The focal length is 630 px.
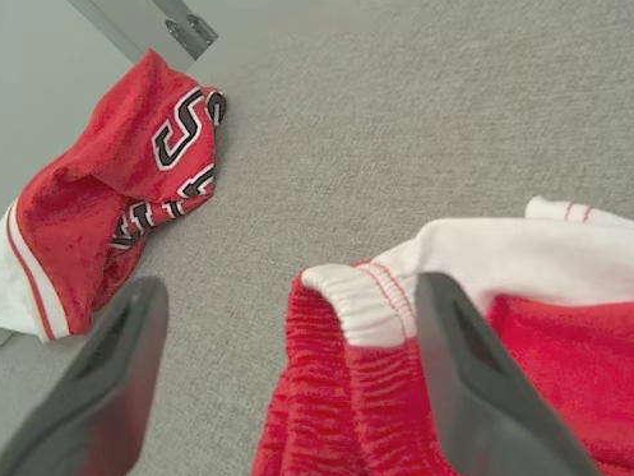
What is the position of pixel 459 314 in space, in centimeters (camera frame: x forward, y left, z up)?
(9.6, -2.1, -1.1)

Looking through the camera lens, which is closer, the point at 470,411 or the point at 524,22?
the point at 470,411

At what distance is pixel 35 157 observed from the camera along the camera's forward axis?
3.027 ft

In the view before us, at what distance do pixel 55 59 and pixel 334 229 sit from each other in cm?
83.1

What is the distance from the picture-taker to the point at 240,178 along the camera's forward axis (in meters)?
0.342

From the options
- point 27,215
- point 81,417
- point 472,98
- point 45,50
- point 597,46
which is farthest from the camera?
point 45,50

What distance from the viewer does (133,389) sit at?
86 millimetres

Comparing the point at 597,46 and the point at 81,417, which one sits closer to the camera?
the point at 81,417

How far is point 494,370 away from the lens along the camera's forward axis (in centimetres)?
8.6

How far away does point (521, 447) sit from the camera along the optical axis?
0.246 feet

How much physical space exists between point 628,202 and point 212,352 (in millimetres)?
168

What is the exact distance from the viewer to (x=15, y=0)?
2.936 feet

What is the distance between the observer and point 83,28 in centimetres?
96.3

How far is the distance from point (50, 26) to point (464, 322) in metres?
0.996

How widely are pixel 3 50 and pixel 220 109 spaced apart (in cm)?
65.3

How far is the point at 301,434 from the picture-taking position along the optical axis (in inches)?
5.27

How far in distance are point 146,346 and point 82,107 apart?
96.1cm

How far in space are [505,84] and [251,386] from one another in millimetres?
153

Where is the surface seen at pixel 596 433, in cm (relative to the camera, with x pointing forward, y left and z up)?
(11.8, -5.1, -3.6)

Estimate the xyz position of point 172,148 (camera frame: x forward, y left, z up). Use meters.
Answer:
(0.361, 0.084, 0.052)

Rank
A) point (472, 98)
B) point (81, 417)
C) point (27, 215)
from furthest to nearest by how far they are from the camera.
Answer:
1. point (27, 215)
2. point (472, 98)
3. point (81, 417)

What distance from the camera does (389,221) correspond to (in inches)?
9.70

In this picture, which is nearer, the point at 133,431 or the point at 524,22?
the point at 133,431
